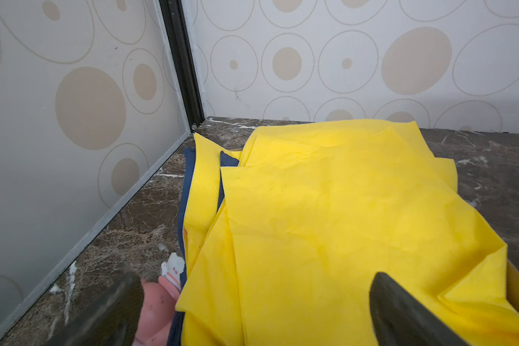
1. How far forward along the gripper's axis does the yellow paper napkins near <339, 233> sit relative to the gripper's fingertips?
76 mm from the fingertips.
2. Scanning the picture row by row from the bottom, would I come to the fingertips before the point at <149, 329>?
No.
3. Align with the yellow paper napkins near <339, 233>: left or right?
Right!
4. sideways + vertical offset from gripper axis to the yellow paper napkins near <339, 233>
Shift 67 mm to the right and 49 mm down.
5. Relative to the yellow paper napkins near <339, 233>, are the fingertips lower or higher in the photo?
In the photo, the fingertips appear lower than the yellow paper napkins near <339, 233>.
